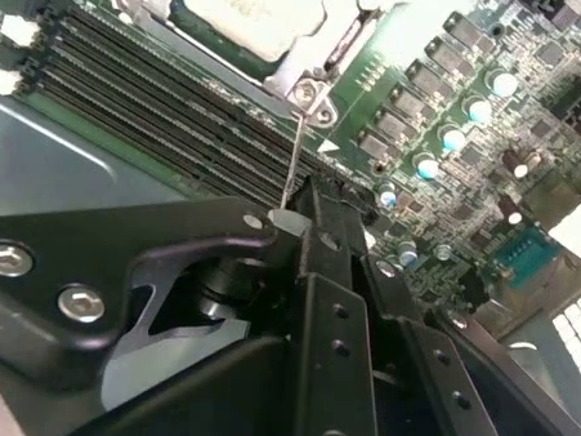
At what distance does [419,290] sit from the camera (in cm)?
24.5

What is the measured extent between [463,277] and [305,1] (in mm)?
142

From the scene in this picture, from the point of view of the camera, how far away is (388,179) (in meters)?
0.21

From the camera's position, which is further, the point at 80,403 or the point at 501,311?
the point at 501,311

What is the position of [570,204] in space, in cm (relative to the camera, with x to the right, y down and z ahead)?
(10.5, -0.5, 19.1)

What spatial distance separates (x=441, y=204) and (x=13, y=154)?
17.4cm

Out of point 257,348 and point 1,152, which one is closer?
point 257,348

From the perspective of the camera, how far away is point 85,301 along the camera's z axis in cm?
7.0

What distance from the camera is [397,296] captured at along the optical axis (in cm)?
11.5

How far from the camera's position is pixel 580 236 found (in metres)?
0.19

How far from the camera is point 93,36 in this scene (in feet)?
0.61

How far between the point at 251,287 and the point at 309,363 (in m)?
0.04

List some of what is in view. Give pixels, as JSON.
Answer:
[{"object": "thin wire locking lever", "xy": [296, 146]}]

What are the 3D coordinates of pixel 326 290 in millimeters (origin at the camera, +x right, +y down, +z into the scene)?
(7, 14, 96)

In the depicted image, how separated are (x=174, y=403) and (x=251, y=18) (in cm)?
14.3

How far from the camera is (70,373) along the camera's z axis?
66 mm

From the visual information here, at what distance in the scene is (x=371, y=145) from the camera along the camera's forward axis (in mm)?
199

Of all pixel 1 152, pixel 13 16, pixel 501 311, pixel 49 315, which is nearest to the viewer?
pixel 49 315
